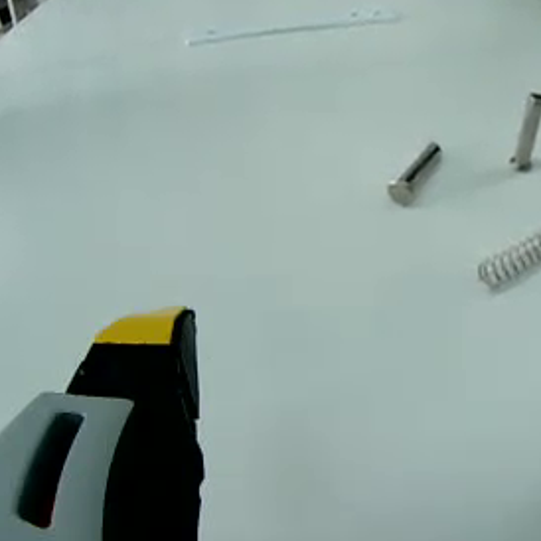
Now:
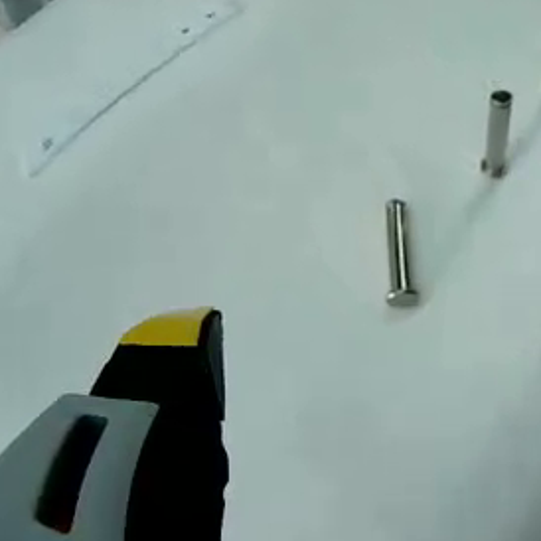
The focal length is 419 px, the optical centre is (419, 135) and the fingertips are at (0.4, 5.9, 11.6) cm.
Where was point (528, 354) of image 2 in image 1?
[465, 271]
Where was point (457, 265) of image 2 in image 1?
[455, 199]
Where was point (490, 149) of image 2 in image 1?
[520, 145]
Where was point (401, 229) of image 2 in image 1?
[428, 159]
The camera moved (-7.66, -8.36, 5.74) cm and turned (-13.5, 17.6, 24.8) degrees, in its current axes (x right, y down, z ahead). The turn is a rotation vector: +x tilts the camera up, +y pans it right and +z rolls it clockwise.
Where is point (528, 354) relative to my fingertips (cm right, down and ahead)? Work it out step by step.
Same point in image 1: (465, 271)
Lens distortion: too large to triangulate
Estimated depth ≈ 17.5 cm
Right of the camera ≈ 5.2 cm
Down from the camera ≈ 10.4 cm
From the fingertips = (right, down, depth) − fingertips = (5.2, 10.4, 17.5) − (0.4, 5.9, 11.6) = (4.8, 4.5, 5.9) cm
Between the fingers? no
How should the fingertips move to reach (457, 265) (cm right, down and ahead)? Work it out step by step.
Same point in image 1: (455, 199)
Lens distortion: small
Without the rotation = (455, 199) rotated by (13.5, -17.6, -24.8) degrees = (331, 109)
Disparity in y = 109 − 265 = -156 px
Pixels from centre = 109 − 135 = -26 px
Depth = (focal length × move down − pixels from centre × move ahead) / disparity = (419 × (-8.36) − (-26) × 5.74) / (-156) = (-3502.84 − (-149.24)) / (-156) = -3353.6 / (-156) = 21.5 cm
Right of the camera ≈ 2.0 cm
Down from the camera ≈ 6.9 cm
From the fingertips = (right, down, depth) − fingertips = (2.0, 6.9, 21.5) − (0.4, 5.9, 11.6) = (1.6, 1.0, 9.9) cm
Between the fingers? no
